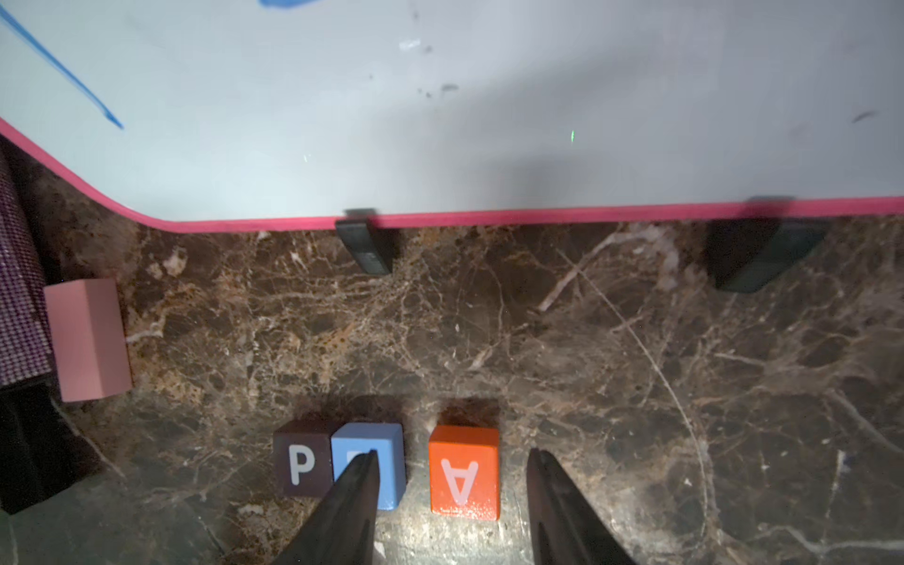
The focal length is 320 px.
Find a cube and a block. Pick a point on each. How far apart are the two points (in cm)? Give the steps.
Cube: at (302, 452), depth ≈ 14.7 cm
Block: at (463, 448), depth ≈ 13.1 cm
Offset across the image ≈ 7.4 cm
Depth offset = 14.7 - 13.1 = 1.6 cm
Total distance = sqrt(offset across the image^2 + depth offset^2) = sqrt(7.4^2 + 1.6^2) = 7.6 cm
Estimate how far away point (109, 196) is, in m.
0.129
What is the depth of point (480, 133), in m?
0.089
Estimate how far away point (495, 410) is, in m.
0.144
